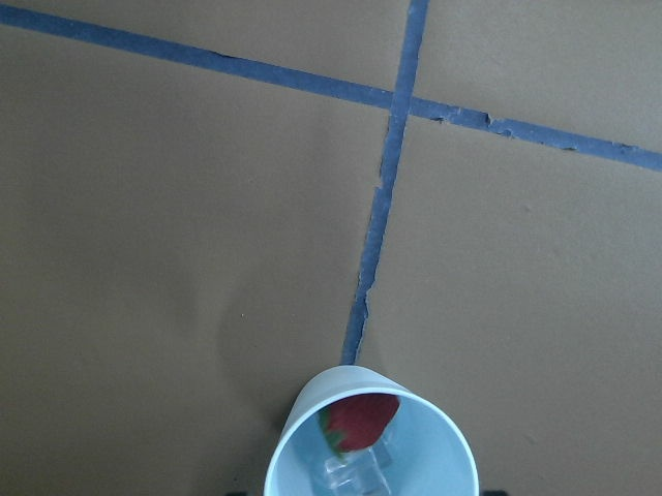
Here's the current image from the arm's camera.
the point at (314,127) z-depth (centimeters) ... 25.3
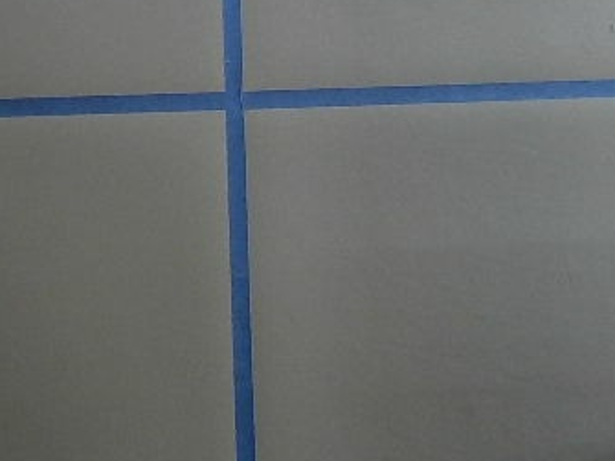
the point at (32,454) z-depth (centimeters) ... 43.3
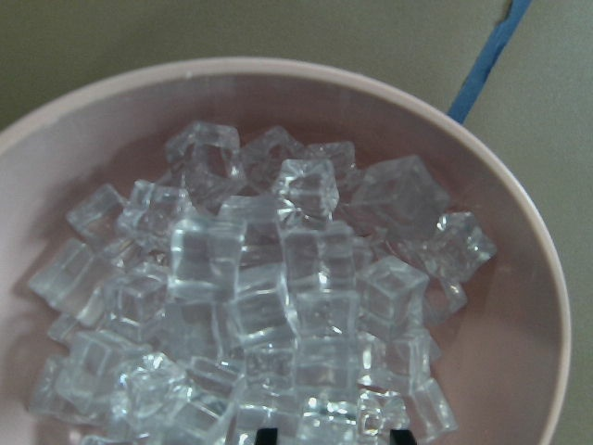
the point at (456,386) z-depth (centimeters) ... 18.1
